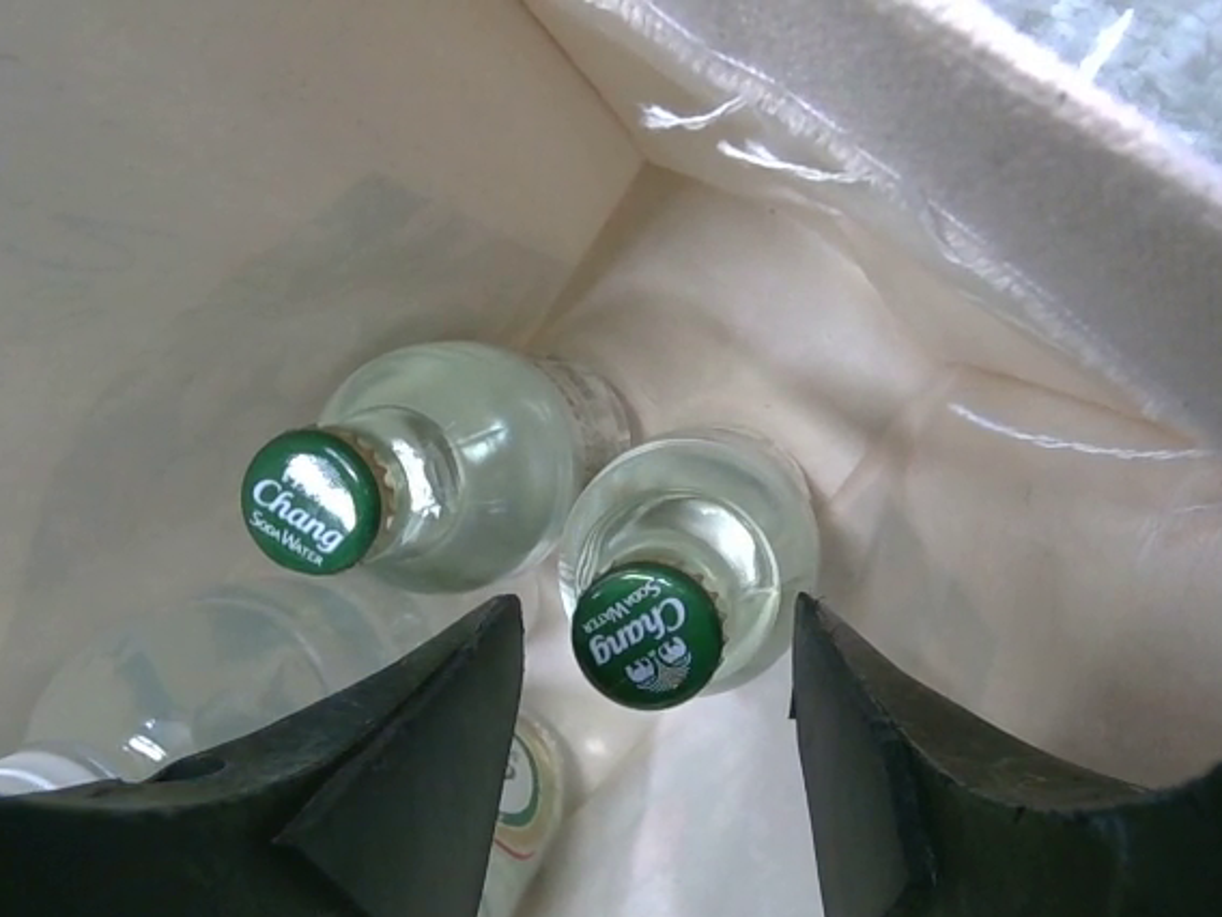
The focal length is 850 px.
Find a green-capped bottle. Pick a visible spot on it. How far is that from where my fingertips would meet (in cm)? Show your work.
Where the fingertips would meet: pixel (652, 616), depth ≈ 14.9 cm
Green-capped bottle: pixel (439, 472), depth ≈ 17.6 cm
Ahead = object depth − fingertip depth = 17.6 − 14.9 = 2.7 cm
Right of the fingertips ≈ -4.5 cm
Down from the fingertips ≈ -2.7 cm
Distance = √(ahead² + right² + down²) = √(2.7² + (-4.5)² + (-2.7)²) = 5.9 cm
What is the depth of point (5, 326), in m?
0.126
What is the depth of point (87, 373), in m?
0.148
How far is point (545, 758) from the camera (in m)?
0.311
